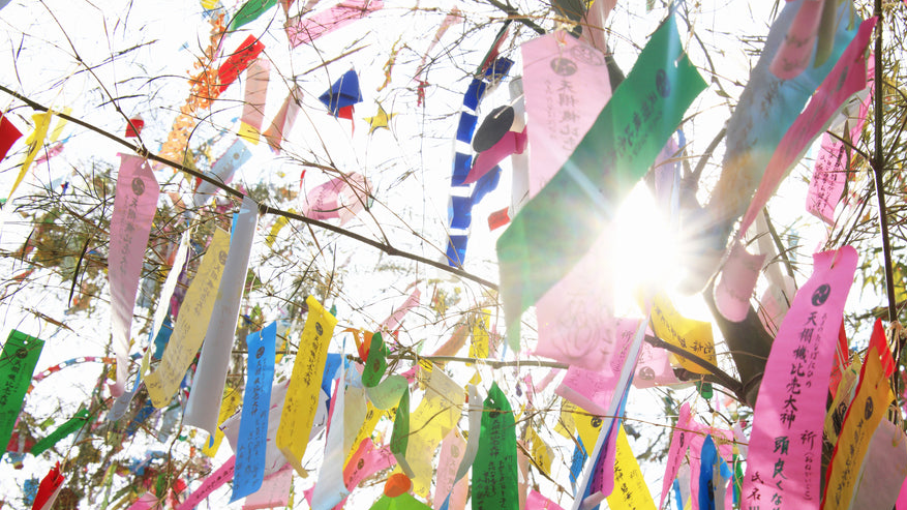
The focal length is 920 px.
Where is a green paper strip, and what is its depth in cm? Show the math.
Position in the image: (596, 176)
Opposite edges: (509, 340), (683, 52)
Size in pixels = √((683 − 509)² + (340 − 52)²) = 336 px
True size ≈ 27.7 cm
Distance = focal length × true size ÷ size in pixels = 920 × 27.7 ÷ 336 = 75.8 cm
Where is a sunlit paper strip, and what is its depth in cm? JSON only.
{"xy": [847, 484], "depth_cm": 81.8}
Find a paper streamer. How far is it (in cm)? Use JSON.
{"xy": [792, 432], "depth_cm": 85.0}
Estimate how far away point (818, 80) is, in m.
0.79
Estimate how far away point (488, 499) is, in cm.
116.4
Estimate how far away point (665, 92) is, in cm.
79.5
